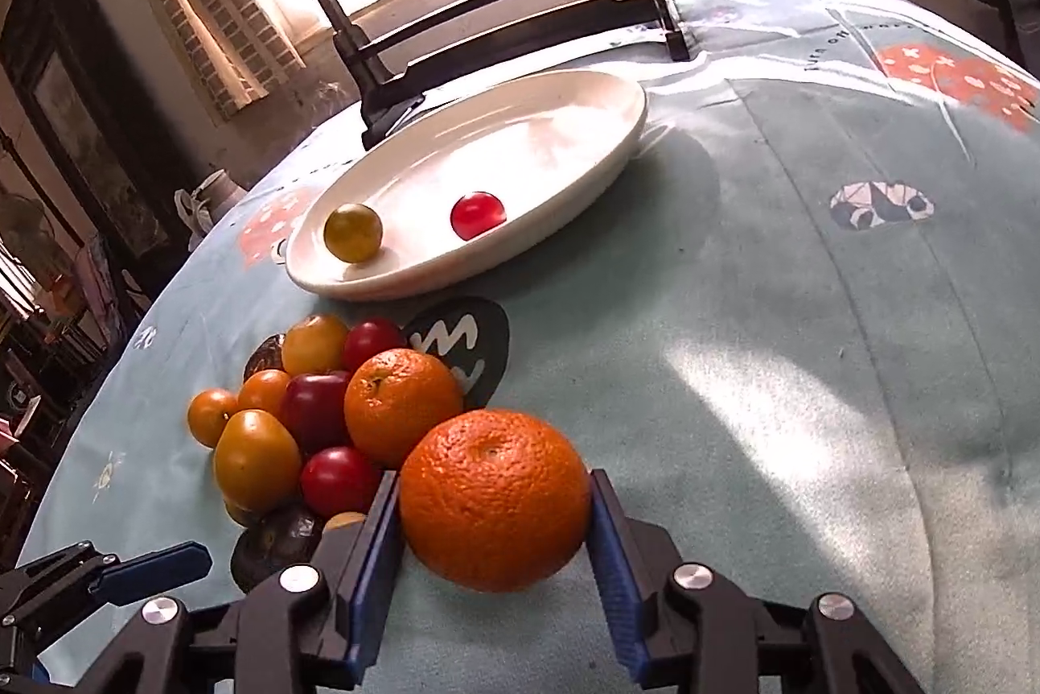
[request] Find the true width of the big orange near [494, 489]. Answer in a sentence.
[reply] The big orange near [494, 489] has a width of 4.1 cm.
[request] How far apart are the dark wrinkled fruit near [284, 539] and the big orange near [494, 489] in real space, point to point? Answer in a sentence.
[reply] The segment joining the dark wrinkled fruit near [284, 539] and the big orange near [494, 489] has a length of 10.9 cm.
[request] closest to cam between the white oval plate near [543, 140] and the big orange near [494, 489]? Answer in a sentence.
[reply] Between the white oval plate near [543, 140] and the big orange near [494, 489], the lens is nearest to the big orange.
